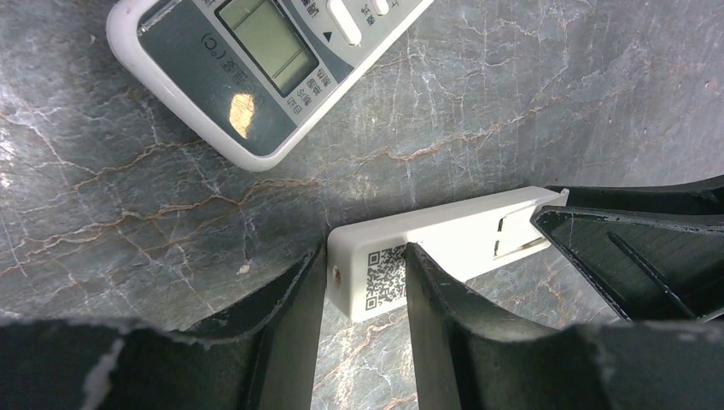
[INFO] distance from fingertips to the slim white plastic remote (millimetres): 61
